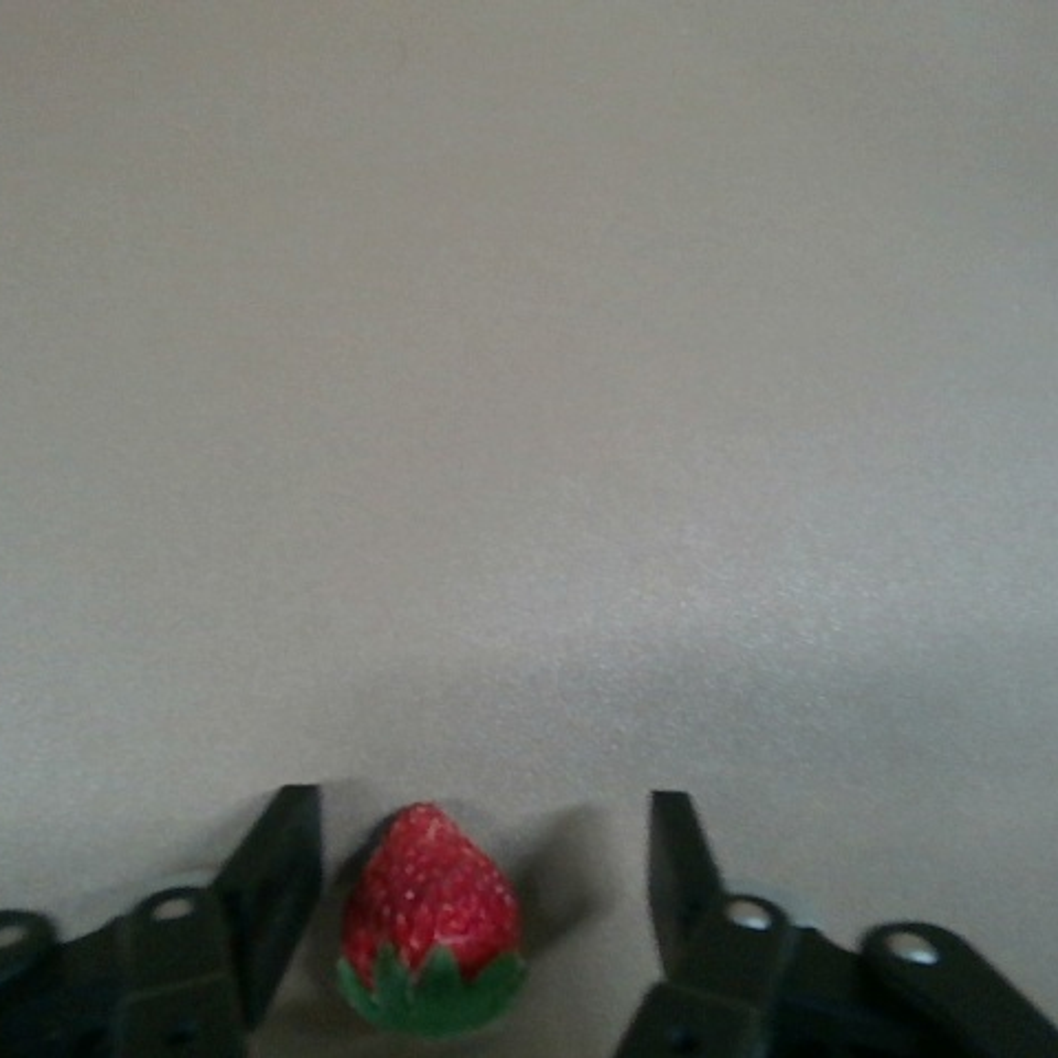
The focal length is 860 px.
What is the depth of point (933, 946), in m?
0.103
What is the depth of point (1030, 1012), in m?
0.094
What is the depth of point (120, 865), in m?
0.146
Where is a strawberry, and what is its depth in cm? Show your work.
Location: (430, 931)
Opposite edges: (353, 888), (523, 973)
Span in the image = √((523 - 353)² + (973 - 888)²) = 190 px
True span ≈ 3.1 cm
Depth = focal length · true span / span in the image = 860 · 3.1 / 190 = 14.0 cm
